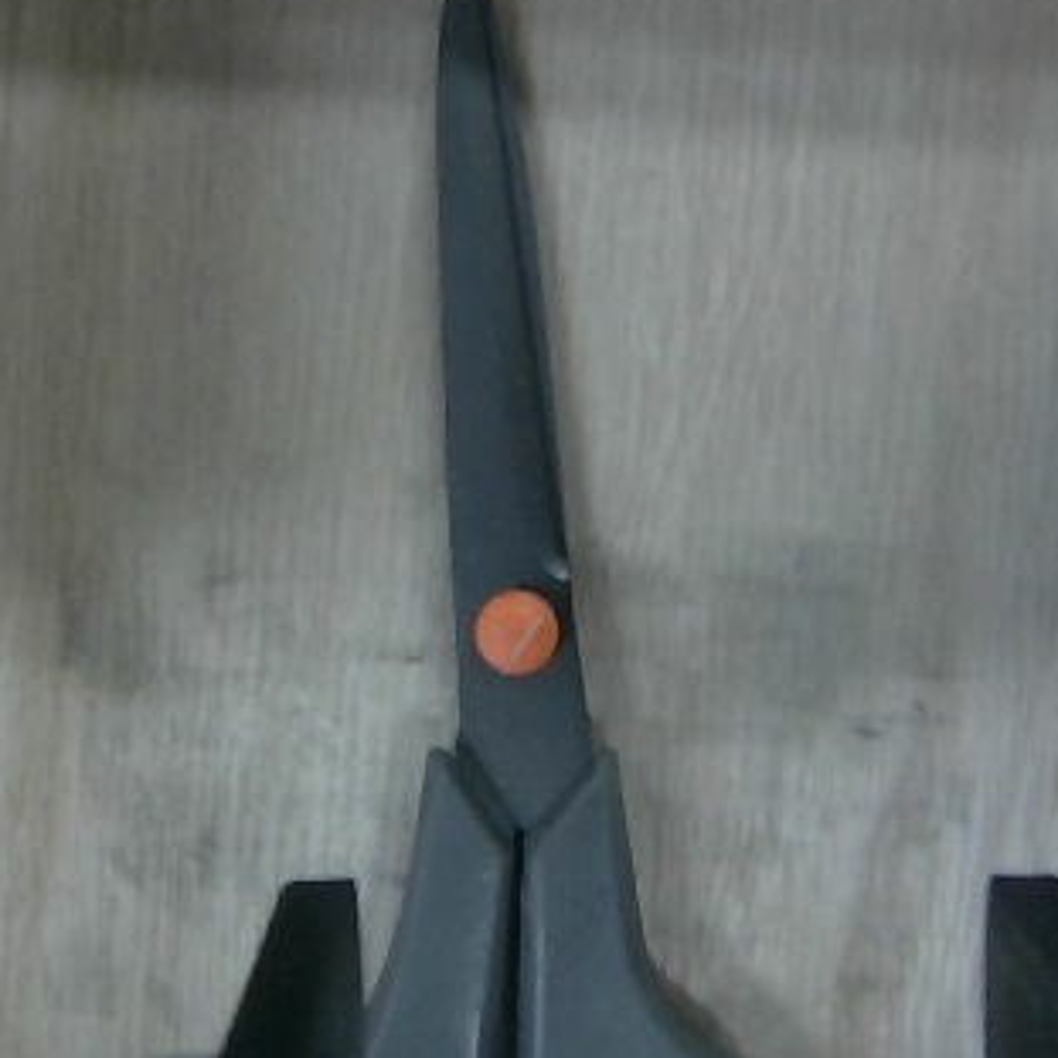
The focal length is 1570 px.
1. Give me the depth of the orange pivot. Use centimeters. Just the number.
18.7
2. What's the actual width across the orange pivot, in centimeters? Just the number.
1.0
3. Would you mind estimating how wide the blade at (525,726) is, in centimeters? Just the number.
1.3
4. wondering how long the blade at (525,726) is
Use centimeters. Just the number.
9.9
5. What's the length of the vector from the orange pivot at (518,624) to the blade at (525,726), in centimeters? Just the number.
1.3
